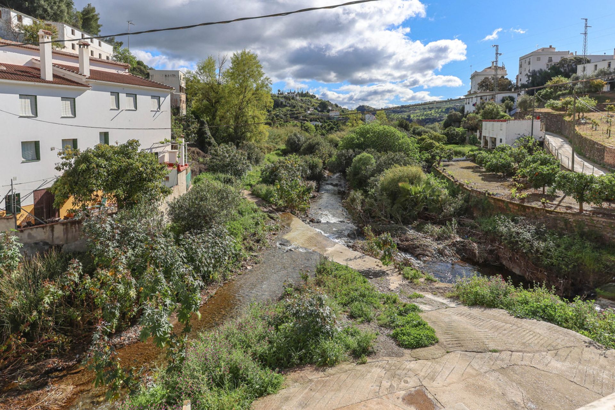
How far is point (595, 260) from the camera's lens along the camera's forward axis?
15312 millimetres

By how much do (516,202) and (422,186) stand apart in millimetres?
5337

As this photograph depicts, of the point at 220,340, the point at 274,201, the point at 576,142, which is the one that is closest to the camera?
the point at 220,340

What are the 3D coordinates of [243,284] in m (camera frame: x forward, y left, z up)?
(14.73, 2.64, -3.30)

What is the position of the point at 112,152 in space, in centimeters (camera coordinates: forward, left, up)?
(1340, 734, 197)

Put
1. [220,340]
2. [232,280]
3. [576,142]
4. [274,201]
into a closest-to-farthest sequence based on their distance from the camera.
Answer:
[220,340] < [232,280] < [274,201] < [576,142]

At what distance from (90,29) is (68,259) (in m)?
64.8

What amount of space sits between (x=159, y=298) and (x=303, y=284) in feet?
19.0

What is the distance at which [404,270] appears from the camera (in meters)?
15.4

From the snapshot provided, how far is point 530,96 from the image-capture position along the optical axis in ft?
169

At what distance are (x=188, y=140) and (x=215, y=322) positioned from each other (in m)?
28.4

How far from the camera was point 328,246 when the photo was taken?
19.7 m

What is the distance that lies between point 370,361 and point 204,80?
131 feet

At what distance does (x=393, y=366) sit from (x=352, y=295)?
14.1ft

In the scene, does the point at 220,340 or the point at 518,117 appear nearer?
the point at 220,340

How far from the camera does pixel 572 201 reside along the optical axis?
1953 centimetres

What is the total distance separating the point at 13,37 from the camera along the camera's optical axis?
38688mm

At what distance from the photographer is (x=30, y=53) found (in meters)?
21.8

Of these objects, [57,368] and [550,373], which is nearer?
[550,373]

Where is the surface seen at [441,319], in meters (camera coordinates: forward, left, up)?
(10.05, -3.79, -3.24)

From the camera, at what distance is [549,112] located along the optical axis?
41844mm

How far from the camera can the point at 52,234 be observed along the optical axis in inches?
503

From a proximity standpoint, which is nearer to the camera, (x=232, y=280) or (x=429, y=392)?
(x=429, y=392)
